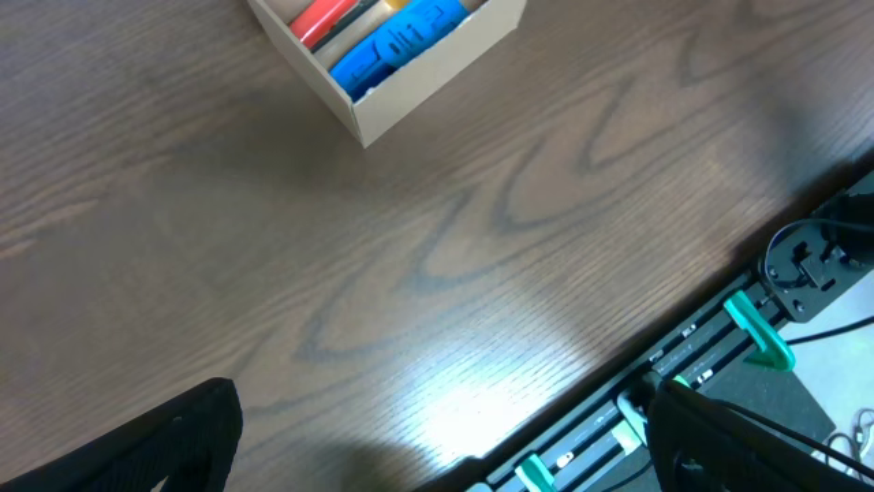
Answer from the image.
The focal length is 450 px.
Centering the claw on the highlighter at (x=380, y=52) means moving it 5.3 cm left and 5.4 cm up.
